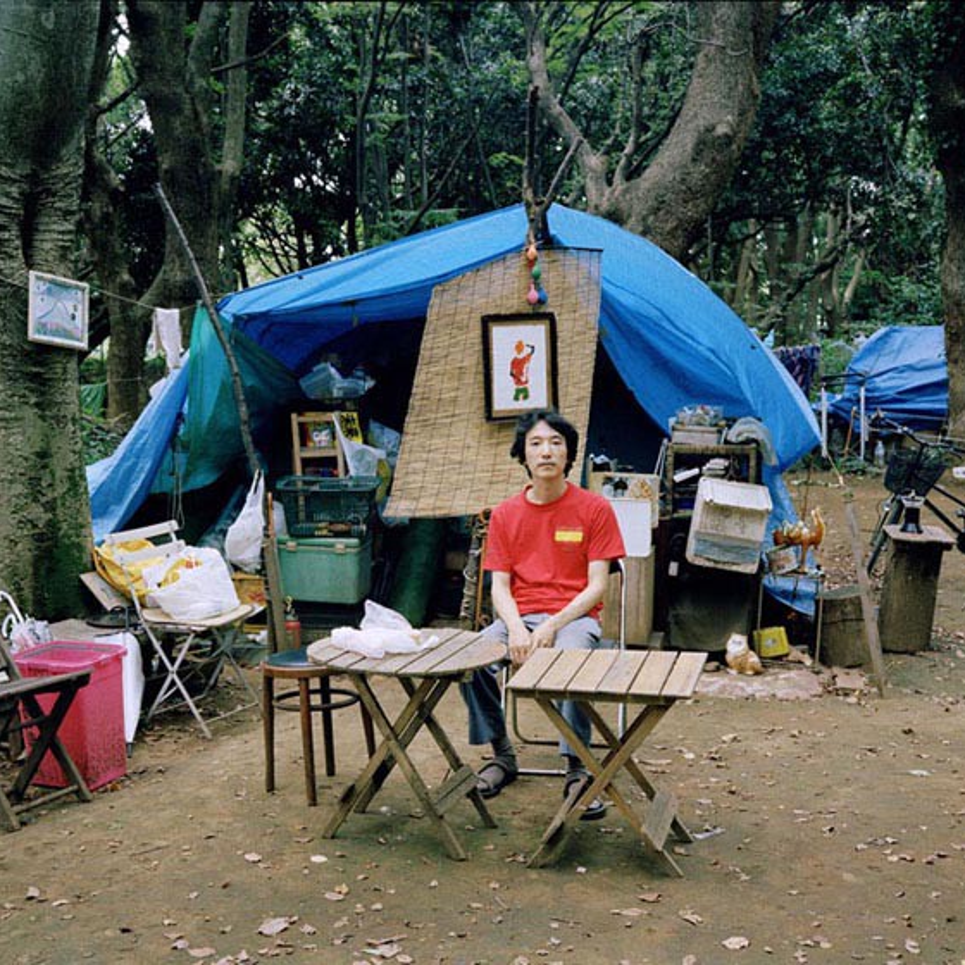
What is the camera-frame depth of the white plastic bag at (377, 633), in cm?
377.7
